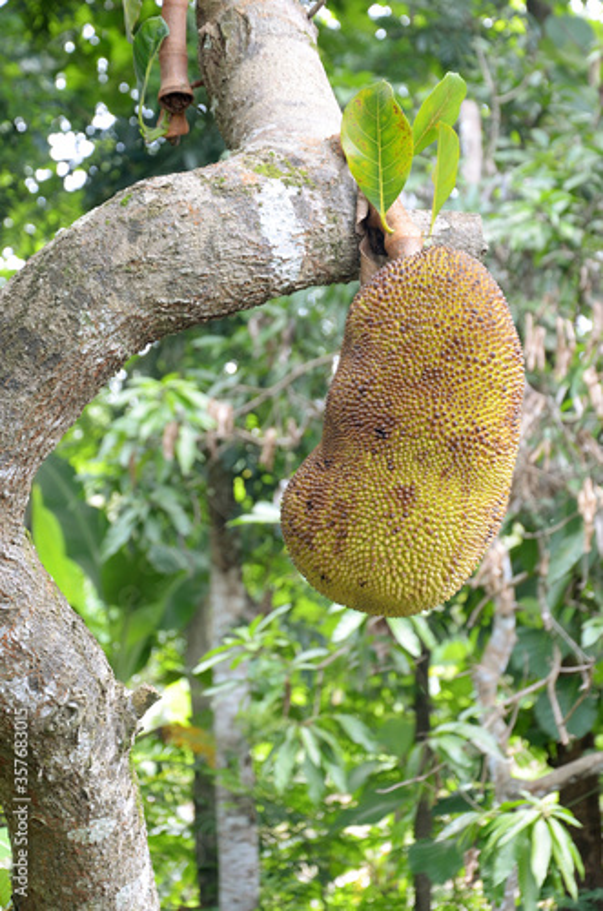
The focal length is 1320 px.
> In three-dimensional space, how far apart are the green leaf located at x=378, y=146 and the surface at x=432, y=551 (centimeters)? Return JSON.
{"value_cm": 35.7}
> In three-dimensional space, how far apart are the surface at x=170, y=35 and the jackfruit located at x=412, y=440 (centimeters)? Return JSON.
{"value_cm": 46.9}
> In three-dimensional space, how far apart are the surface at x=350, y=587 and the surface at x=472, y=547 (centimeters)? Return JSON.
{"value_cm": 11.8}
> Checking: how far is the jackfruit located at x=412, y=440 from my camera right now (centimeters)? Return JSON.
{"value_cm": 118.3}
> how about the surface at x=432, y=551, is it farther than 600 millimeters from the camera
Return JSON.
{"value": true}
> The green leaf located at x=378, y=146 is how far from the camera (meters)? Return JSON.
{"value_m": 1.149}
